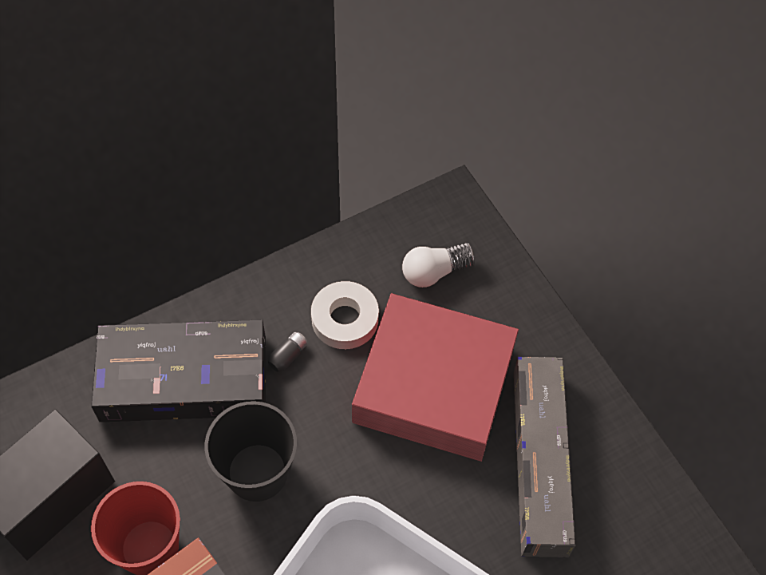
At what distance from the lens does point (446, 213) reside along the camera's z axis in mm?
1246

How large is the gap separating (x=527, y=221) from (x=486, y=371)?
1.090 m

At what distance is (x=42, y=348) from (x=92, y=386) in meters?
0.728

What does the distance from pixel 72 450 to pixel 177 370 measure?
13.2 cm

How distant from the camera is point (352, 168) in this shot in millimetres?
2209

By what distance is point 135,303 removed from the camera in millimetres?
1811

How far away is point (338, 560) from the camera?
1053mm

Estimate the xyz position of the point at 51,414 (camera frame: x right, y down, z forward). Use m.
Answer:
(-0.305, 0.116, 1.039)

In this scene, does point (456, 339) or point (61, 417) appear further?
point (456, 339)

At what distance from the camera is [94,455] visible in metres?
1.020

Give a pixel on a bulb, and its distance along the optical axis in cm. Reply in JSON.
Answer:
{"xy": [435, 263], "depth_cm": 117.0}

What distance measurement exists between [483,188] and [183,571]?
1.348m

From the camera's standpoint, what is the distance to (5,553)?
1.053m

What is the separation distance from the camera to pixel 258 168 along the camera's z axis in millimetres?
1687

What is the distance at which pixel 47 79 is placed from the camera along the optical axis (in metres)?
1.321

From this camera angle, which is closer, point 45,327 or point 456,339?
point 456,339

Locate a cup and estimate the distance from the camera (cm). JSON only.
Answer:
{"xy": [251, 449], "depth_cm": 110.4}

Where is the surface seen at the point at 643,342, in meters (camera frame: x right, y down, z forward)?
(0.470, 0.099, 2.035)

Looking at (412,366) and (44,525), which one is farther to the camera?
(412,366)
